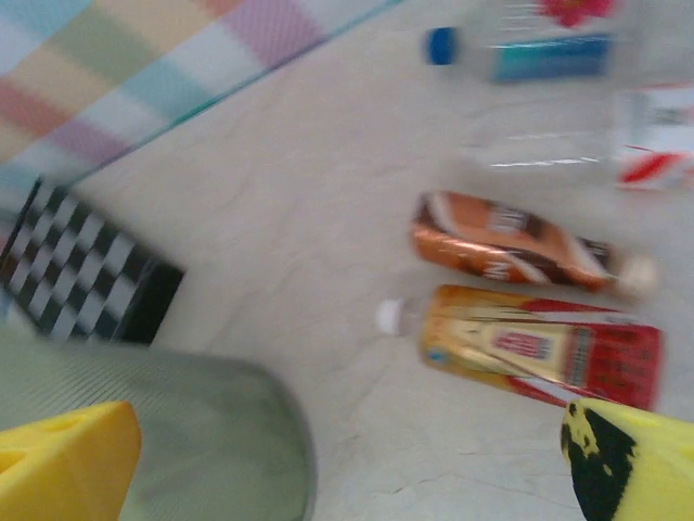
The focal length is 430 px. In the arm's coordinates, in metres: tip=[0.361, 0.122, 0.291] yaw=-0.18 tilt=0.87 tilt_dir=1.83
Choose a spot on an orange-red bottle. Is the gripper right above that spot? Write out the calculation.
Orange-red bottle: pixel (536, 345)
Going straight down, the gripper lands at: (508, 404)
Offset right in the image ≈ 0.028 m
Offset up in the image ≈ 0.036 m
Image right, in the arm's axes = (cos(yaw), sin(yaw)) = (cos(-0.18), sin(-0.18)) = (0.984, -0.179)
Image up, in the arm's axes = (-sin(yaw), cos(yaw)) = (0.179, 0.984)
Move = offset right · image right + offset up · image up = 0.028 · (0.984, -0.179) + 0.036 · (0.179, 0.984) = (0.034, 0.030) m
Target = tip + move = (0.361, 0.122) + (0.034, 0.030) = (0.395, 0.152) m
Length of the move = √(0.034² + 0.030²) = 0.045 m
Lined up (within 0.02 m)? 0.045 ≥ 0.02, so no
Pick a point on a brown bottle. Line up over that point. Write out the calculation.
Brown bottle: pixel (510, 240)
Going straight down, the gripper lands at: (508, 404)
Offset right in the image ≈ 0.021 m
Offset up in the image ≈ 0.108 m
Image right, in the arm's axes = (cos(yaw), sin(yaw)) = (cos(-0.18), sin(-0.18)) = (0.984, -0.179)
Image up, in the arm's axes = (-sin(yaw), cos(yaw)) = (0.179, 0.984)
Move = offset right · image right + offset up · image up = 0.021 · (0.984, -0.179) + 0.108 · (0.179, 0.984) = (0.040, 0.103) m
Target = tip + move = (0.361, 0.122) + (0.040, 0.103) = (0.401, 0.225) m
Length of the move = √(0.040² + 0.103²) = 0.110 m
Already lined up (within 0.02 m)? 0.110 ≥ 0.02, so no
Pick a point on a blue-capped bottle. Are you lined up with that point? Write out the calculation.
Blue-capped bottle: pixel (521, 53)
Going straight down, the gripper lands at: (508, 404)
Offset right in the image ≈ 0.047 m
Offset up in the image ≈ 0.259 m
Image right, in the arm's axes = (cos(yaw), sin(yaw)) = (cos(-0.18), sin(-0.18)) = (0.984, -0.179)
Image up, in the arm's axes = (-sin(yaw), cos(yaw)) = (0.179, 0.984)
Move = offset right · image right + offset up · image up = 0.047 · (0.984, -0.179) + 0.259 · (0.179, 0.984) = (0.093, 0.246) m
Target = tip + move = (0.361, 0.122) + (0.093, 0.246) = (0.454, 0.368) m
Length of the move = √(0.093² + 0.246²) = 0.263 m
Lined up (within 0.02 m)? 0.263 ≥ 0.02, so no
